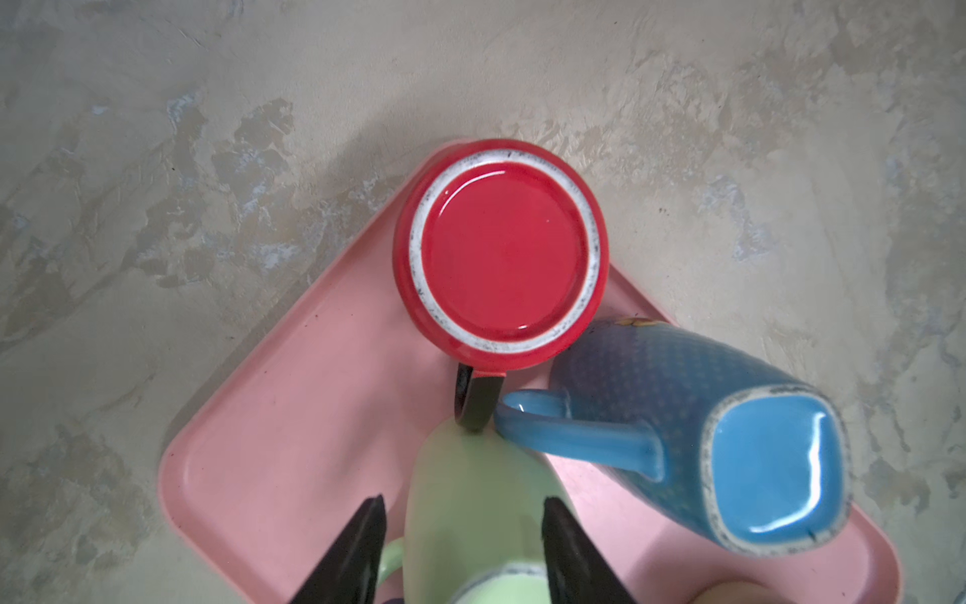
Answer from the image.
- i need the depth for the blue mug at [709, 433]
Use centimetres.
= 10.5
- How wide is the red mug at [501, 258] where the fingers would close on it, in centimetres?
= 7.7
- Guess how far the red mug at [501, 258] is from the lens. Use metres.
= 0.124
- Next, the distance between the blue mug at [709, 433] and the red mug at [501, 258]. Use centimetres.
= 8.4
